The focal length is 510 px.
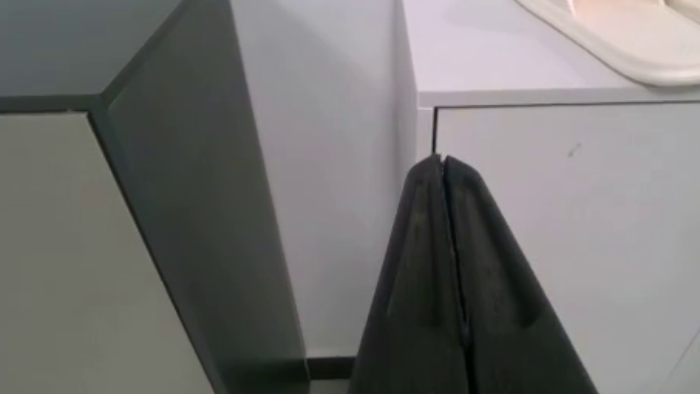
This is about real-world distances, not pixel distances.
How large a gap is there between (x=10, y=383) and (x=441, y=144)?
443mm

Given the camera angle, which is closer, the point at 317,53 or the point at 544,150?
the point at 544,150

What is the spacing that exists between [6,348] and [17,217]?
166 mm

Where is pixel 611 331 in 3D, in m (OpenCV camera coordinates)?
(0.219, 0.114, 0.402)

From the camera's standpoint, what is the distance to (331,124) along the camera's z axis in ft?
1.945

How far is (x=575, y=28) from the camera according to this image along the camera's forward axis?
0.298 meters

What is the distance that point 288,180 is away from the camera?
64.9 centimetres

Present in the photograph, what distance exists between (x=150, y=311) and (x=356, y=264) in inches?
15.35

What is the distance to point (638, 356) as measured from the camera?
425 millimetres

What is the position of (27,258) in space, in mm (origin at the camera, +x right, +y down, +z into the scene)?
(-217, 42, 357)

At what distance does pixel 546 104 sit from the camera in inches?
10.54

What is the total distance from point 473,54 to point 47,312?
36.0 centimetres

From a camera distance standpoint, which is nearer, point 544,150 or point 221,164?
point 544,150

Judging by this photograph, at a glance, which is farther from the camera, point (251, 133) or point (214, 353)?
point (251, 133)

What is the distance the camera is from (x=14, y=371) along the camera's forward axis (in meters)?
0.455

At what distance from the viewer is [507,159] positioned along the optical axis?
11.43 inches

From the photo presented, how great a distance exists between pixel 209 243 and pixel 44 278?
0.118 meters

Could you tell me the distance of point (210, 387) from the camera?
1.513 ft

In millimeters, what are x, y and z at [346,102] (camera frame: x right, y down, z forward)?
(-4, -107, 573)

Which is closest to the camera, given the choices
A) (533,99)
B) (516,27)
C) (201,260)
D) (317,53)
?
(533,99)

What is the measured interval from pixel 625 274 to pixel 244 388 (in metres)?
0.388

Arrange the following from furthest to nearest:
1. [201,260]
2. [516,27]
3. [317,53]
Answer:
[317,53], [201,260], [516,27]

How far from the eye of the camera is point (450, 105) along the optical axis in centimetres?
26.7
